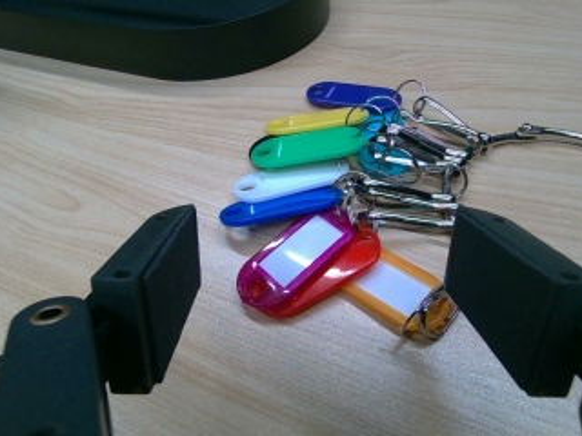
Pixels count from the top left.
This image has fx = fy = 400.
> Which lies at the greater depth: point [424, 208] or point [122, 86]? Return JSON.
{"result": "point [122, 86]"}
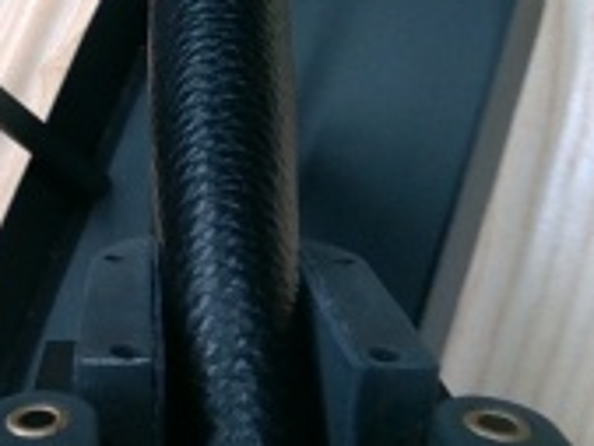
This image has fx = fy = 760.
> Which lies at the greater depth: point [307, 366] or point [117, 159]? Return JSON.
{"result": "point [117, 159]"}
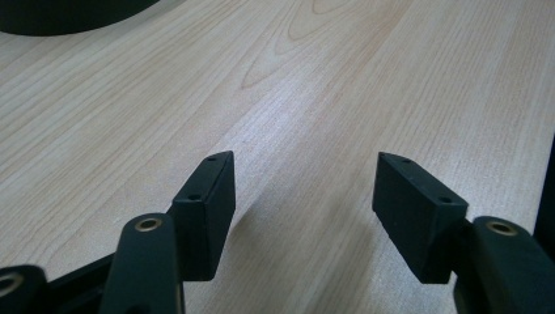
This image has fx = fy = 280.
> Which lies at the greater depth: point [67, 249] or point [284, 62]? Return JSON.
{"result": "point [284, 62]"}
